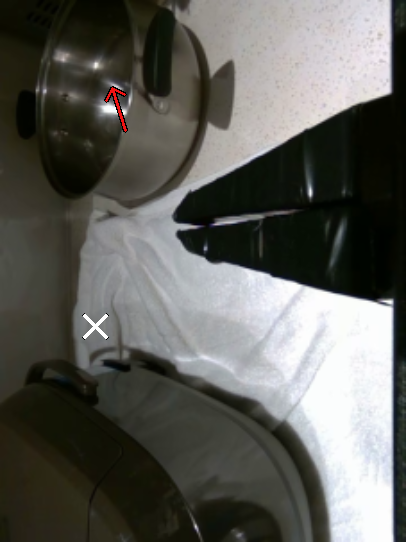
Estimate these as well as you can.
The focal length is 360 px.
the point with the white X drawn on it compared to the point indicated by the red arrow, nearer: The point indicated by the red arrow
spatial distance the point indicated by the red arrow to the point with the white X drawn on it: 36 centimeters
